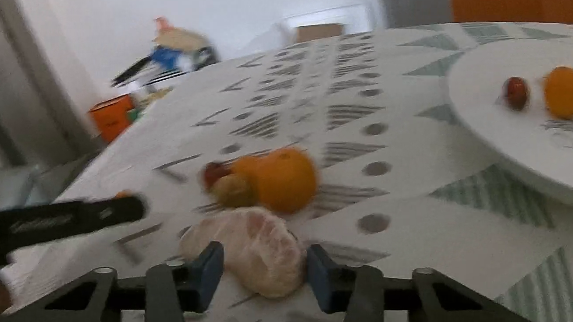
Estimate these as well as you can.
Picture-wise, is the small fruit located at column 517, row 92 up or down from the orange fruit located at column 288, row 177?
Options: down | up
up
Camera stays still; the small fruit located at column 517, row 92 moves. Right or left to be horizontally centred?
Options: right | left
left
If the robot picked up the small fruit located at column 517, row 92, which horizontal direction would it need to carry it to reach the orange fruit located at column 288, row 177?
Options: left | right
left
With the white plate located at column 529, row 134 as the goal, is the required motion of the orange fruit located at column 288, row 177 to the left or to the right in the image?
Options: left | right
right
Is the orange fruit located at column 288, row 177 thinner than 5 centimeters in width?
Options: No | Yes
Yes
